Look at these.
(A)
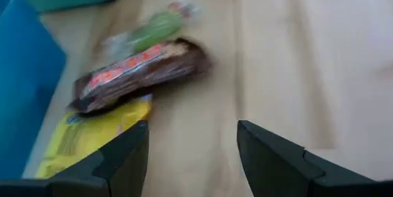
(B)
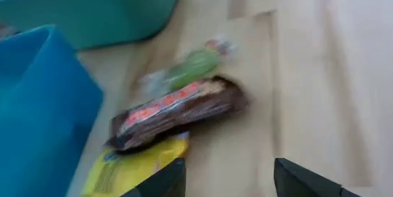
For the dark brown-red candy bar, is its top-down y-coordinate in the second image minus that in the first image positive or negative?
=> Positive.
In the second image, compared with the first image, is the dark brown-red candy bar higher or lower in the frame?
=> Lower.
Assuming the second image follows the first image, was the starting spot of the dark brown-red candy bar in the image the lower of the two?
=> No.
